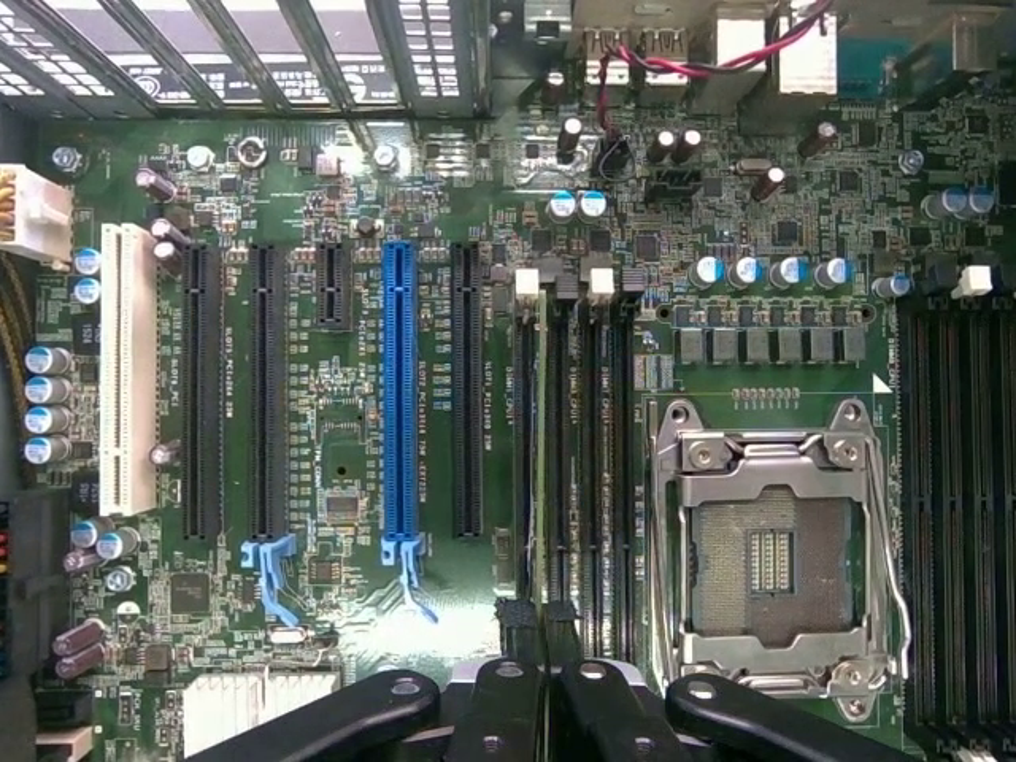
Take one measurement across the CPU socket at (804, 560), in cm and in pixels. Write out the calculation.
True span ≈ 7.8 cm
Endpoints: (649, 562), (894, 560)
Span in the image = sqrt((894 - 649)^2 + (562 - 560)^2) = 245 px
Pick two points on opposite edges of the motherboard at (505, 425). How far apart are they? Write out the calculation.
True span ≈ 27.1 cm
Endpoints: (35, 430), (899, 421)
Span in the image = sqrt((899 - 35)^2 + (430 - 421)^2) = 864 px
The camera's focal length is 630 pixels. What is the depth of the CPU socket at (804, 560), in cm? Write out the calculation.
Distance = focal length * true span / span in the image = 630 * 7.8 / 245 = 20.1 cm
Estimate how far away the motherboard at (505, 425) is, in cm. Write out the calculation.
Distance = focal length * true span / span in the image = 630 * 27.1 / 864 = 19.8 cm
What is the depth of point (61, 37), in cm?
15.7
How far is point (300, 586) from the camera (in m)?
0.196
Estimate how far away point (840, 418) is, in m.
0.201
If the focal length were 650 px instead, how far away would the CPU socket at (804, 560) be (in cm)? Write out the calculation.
Distance = focal length * true span / span in the image = 650 * 7.8 / 245 = 20.7 cm
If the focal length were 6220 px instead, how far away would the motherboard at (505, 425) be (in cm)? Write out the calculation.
Distance = focal length * true span / span in the image = 6220 * 27.1 / 864 = 195.1 cm
